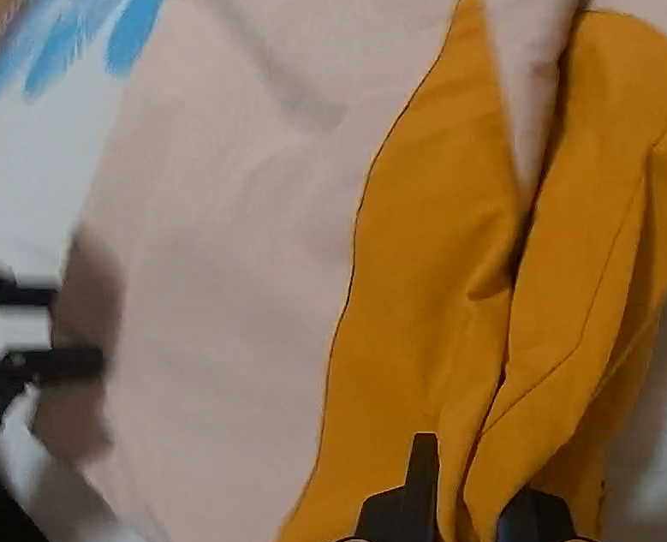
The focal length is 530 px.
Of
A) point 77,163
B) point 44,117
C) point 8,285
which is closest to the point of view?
point 8,285

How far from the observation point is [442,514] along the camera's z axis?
8.5 centimetres

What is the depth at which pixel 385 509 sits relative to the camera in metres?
0.086

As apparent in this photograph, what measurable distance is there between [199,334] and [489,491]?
14.5 cm

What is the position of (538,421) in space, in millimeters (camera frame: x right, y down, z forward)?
(36, 27, 87)

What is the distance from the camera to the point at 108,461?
228mm

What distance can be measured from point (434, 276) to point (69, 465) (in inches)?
9.08

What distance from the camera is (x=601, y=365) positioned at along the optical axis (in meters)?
0.089

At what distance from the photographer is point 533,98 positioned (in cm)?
12.3

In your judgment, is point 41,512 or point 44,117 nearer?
point 41,512

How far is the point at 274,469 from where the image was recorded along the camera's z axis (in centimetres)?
17.5

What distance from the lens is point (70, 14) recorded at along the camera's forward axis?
1.985ft

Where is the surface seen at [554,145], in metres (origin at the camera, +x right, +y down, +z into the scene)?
(0.054, -0.032, 0.121)

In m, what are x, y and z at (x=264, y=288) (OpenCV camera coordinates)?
(-0.025, 0.006, 0.185)

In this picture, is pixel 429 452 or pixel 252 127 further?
pixel 252 127

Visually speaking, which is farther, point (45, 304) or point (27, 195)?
point (27, 195)

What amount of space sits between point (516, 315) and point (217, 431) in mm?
133

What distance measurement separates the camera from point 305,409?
17.2 centimetres

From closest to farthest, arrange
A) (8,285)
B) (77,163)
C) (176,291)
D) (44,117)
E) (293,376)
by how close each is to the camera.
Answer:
1. (293,376)
2. (176,291)
3. (8,285)
4. (77,163)
5. (44,117)

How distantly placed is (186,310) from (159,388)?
3.6 cm

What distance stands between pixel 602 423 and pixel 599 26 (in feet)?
0.354

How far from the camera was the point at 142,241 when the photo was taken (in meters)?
0.231

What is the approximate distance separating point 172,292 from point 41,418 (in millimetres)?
131
